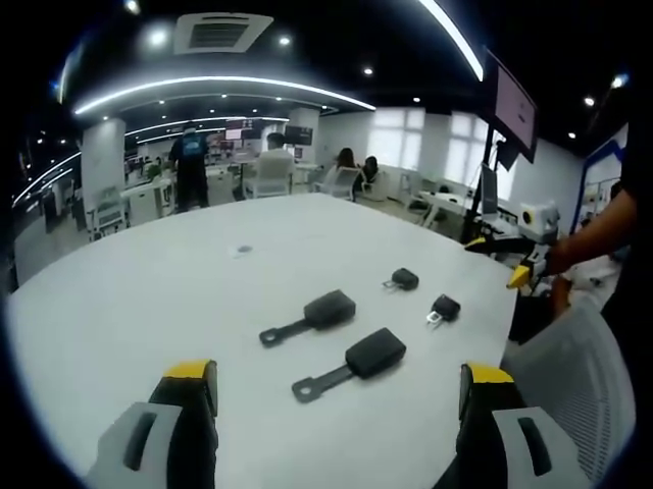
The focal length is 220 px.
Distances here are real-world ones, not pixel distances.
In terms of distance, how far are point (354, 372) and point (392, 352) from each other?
5.6 cm

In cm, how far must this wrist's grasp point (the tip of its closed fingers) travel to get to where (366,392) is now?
15.5

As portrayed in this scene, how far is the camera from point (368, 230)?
0.75 metres

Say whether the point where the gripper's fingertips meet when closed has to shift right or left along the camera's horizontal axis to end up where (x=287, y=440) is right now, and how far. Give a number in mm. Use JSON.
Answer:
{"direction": "left", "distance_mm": 53}

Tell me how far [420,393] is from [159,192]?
334.5 centimetres

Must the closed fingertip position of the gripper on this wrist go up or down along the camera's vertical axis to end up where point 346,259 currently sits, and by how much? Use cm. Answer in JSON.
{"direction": "up", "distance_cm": 6.5}

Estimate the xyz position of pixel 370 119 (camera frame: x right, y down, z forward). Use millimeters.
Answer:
(927, -3698, 4691)

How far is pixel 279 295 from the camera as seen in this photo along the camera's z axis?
1.238 feet

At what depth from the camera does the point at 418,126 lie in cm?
399.9

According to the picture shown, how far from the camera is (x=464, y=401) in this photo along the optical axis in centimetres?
6.8

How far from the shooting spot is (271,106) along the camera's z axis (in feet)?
15.80

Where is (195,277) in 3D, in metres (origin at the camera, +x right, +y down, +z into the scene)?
(-0.286, 0.032, 0.378)

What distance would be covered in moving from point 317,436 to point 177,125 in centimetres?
671.6

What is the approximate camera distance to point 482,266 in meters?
0.60

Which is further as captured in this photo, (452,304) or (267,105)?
(267,105)

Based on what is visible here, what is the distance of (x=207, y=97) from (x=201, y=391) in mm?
6047

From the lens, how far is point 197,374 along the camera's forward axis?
72mm

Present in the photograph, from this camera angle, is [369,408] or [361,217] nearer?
[369,408]

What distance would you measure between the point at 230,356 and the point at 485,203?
3.450ft

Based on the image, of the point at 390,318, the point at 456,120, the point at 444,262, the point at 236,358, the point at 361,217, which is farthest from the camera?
the point at 456,120

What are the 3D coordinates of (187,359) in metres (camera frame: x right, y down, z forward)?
(-0.199, 0.131, 0.220)

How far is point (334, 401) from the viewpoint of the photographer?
21.4cm

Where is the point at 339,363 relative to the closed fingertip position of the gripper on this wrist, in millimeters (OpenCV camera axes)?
(2, 76, 151)

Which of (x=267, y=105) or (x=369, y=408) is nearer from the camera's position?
(x=369, y=408)

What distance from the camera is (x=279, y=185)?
7.719 feet

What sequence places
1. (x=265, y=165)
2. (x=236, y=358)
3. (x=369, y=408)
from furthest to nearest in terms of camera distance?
(x=265, y=165), (x=236, y=358), (x=369, y=408)

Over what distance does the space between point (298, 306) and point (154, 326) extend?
25.6 centimetres
